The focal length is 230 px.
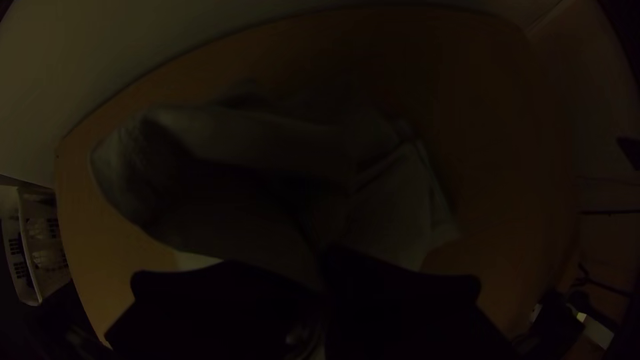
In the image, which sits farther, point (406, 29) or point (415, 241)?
point (406, 29)

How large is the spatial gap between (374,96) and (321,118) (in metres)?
0.082

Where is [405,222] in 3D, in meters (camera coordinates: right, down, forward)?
(0.100, 0.040, 0.213)

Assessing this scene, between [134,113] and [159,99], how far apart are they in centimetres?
5.3

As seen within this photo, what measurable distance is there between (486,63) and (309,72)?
0.342 metres

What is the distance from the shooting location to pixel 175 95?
10.94 inches

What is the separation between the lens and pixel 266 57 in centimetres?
28.1

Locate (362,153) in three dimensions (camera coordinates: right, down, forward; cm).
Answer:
(5.5, -2.8, 21.9)

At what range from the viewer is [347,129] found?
22.5cm

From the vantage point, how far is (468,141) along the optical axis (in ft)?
0.887

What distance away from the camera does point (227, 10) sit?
256 mm

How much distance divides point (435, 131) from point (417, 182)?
10.2 centimetres

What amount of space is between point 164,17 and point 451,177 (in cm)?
45.5

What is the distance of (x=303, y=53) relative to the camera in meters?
0.281

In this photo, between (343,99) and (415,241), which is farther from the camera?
(343,99)

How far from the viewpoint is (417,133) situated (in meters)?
0.269

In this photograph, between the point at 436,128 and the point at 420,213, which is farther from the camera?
the point at 436,128

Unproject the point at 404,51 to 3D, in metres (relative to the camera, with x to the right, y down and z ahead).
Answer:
(0.148, -0.197, 0.282)

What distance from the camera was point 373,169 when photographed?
8.46 inches

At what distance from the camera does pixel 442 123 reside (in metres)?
0.272

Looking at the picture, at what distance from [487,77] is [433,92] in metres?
0.153
